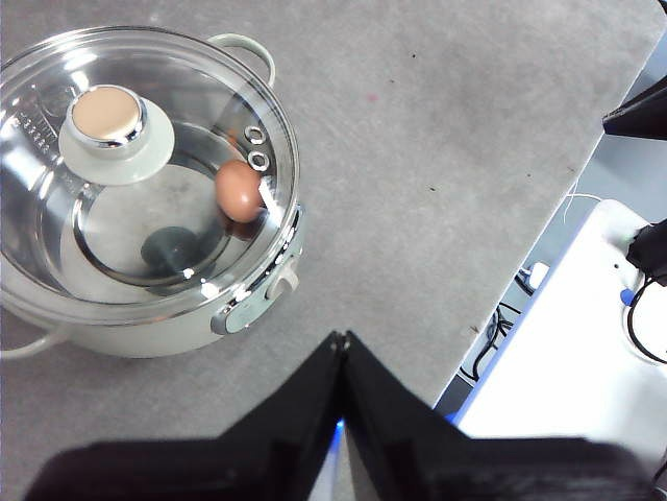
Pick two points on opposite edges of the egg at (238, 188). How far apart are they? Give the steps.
Actual span ≈ 5.8 cm
Endpoints: (237, 159), (241, 224)
Apparent span = √((241 - 237)² + (224 - 159)²) = 65 px
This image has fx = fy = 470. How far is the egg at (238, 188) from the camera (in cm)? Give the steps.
Depth = focal length × actual span / apparent span = 470 × 5.8 / 65 = 41.9 cm
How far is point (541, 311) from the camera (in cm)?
50.6
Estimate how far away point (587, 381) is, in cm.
48.7
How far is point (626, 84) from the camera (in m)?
0.641
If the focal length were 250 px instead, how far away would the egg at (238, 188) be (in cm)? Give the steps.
Depth = focal length × actual span / apparent span = 250 × 5.8 / 65 = 22.3 cm
